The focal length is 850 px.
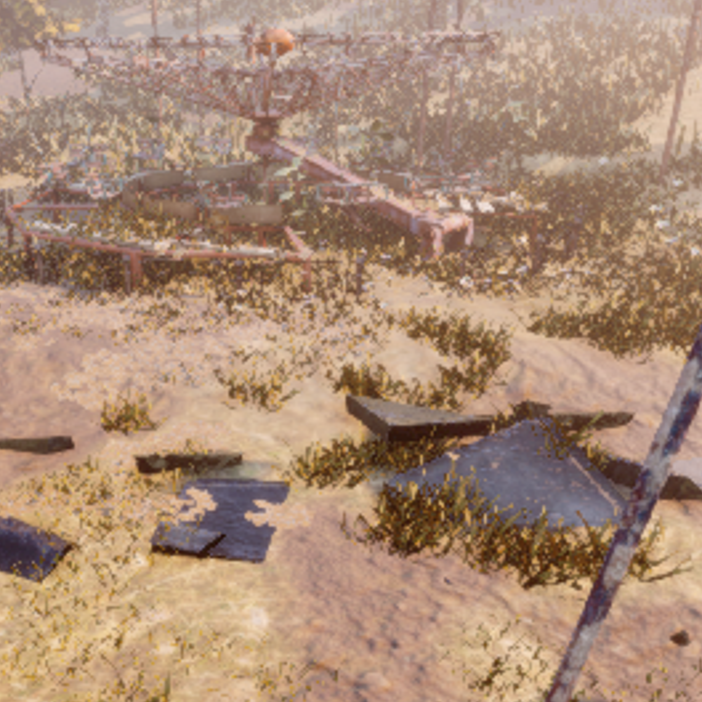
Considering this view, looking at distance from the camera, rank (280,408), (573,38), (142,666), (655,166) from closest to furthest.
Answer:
(142,666) < (280,408) < (655,166) < (573,38)

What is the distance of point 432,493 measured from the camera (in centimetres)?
836

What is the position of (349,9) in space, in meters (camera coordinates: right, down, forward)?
(-0.70, -22.46, 63.99)

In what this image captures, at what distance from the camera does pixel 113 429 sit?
10234mm

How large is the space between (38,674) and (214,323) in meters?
8.20

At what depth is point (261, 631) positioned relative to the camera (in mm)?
6550

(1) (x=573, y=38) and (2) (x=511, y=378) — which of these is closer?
(2) (x=511, y=378)

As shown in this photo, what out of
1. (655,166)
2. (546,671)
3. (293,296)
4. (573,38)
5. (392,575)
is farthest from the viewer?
(573,38)

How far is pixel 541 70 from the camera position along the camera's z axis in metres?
43.8

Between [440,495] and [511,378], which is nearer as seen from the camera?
[440,495]

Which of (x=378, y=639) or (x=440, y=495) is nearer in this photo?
(x=378, y=639)

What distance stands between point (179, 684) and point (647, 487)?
5611mm

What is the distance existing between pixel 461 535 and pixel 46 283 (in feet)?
34.8

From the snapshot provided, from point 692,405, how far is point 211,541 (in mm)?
7054

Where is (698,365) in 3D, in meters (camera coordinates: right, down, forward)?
(0.34, 0.03, 0.93)

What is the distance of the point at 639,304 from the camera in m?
15.1

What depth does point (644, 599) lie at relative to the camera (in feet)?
24.2

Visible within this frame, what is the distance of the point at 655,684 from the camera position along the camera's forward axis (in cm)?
658

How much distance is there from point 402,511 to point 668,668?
8.45 ft

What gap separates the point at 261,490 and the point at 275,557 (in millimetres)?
1295

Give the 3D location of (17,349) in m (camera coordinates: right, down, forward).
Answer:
(-4.89, 0.00, 12.09)

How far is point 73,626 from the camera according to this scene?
6326mm

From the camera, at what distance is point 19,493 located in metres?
8.48
